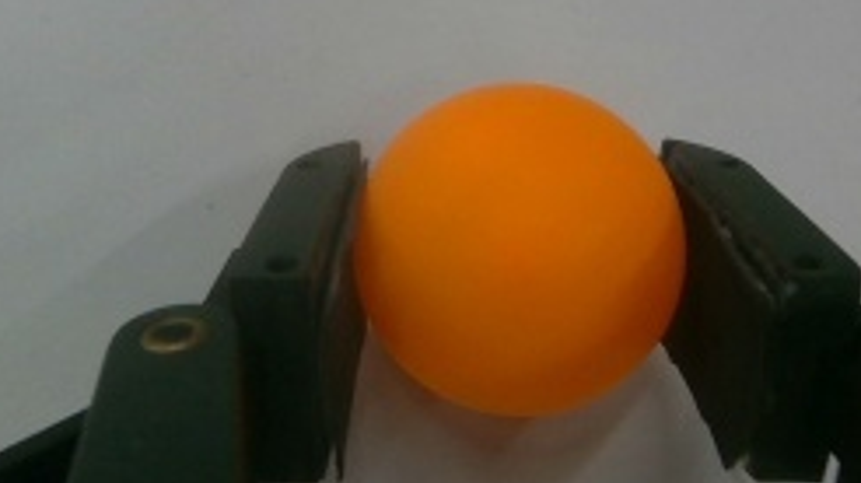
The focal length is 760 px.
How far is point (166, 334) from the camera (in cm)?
6.9
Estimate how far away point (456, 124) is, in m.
0.072
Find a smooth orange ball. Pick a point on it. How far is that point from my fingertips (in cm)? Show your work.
Where the fingertips would meet: pixel (502, 208), depth ≈ 11.4 cm
Smooth orange ball: pixel (523, 225), depth ≈ 6.7 cm
Forward = object depth − fingertip depth = 6.7 − 11.4 = -4.7 cm
Right of the fingertips ≈ -0.2 cm
Down from the fingertips ≈ -0.1 cm
Distance = √(forward² + right² + down²) = √((-4.7)² + (-0.2)² + (-0.1)²) = 4.7 cm
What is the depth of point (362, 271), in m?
0.081
